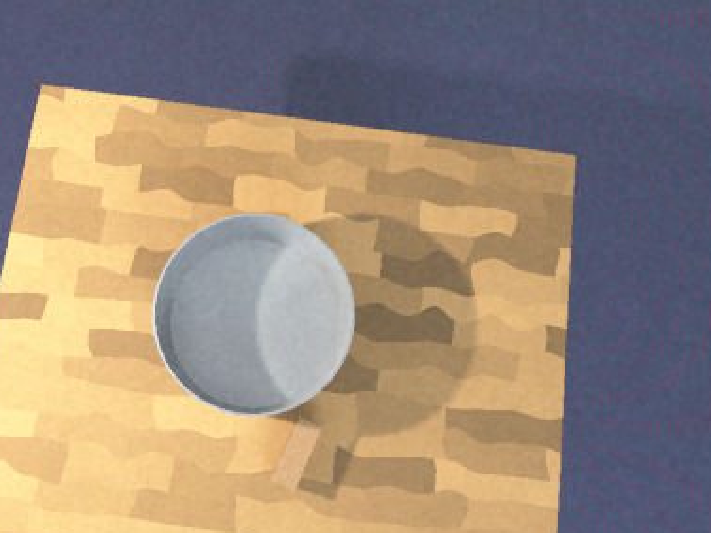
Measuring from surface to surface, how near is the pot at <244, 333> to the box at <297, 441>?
around 16 millimeters

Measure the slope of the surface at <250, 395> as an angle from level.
around 1°

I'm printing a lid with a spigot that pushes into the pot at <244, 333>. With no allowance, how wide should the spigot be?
around 217 millimeters

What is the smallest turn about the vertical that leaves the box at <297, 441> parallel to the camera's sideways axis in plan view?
around 67°

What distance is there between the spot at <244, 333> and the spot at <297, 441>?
around 146 millimeters

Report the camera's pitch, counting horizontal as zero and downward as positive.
around 79°

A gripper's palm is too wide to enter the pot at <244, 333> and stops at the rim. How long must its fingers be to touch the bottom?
around 117 millimeters

